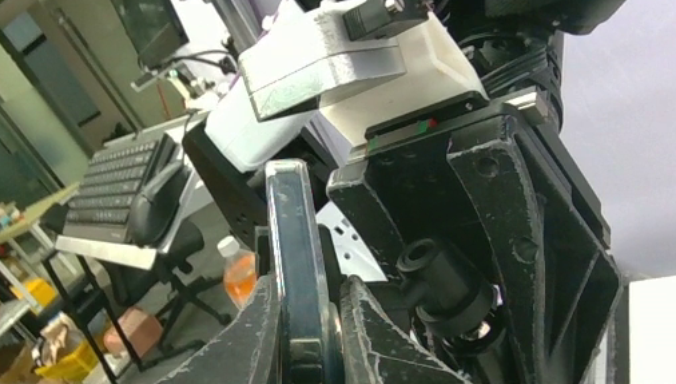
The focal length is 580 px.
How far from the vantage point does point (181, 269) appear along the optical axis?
3010 millimetres

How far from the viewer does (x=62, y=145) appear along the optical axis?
206.14 inches

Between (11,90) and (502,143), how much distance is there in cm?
574.0

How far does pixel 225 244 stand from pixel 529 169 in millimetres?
708

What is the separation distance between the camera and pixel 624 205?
697 mm

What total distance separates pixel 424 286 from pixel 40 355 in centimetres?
339.6

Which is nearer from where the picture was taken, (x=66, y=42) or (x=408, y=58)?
(x=408, y=58)

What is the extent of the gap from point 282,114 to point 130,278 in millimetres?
2966

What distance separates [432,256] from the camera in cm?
21.2

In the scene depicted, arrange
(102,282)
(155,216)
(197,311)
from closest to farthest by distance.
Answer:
1. (155,216)
2. (102,282)
3. (197,311)

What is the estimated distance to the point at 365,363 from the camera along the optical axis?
87mm

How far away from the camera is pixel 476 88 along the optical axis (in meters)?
0.20

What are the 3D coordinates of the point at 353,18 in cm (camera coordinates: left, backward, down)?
(-0.4, -17.3, -5.1)

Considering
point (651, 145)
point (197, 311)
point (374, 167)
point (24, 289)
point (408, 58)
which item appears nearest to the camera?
point (408, 58)

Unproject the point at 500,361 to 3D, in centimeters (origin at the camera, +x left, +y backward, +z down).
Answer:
(-5.9, -20.8, 6.2)

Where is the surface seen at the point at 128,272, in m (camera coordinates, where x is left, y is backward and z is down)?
(1.085, -2.942, 0.416)

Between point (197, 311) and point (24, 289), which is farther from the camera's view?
point (24, 289)

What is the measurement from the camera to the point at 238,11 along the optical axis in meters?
0.71

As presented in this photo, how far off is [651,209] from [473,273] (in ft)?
1.86

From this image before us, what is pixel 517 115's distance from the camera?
19.0 centimetres

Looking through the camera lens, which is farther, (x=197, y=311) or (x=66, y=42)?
(x=66, y=42)

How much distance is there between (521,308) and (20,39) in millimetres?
5680

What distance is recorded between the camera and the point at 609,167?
67.9 cm
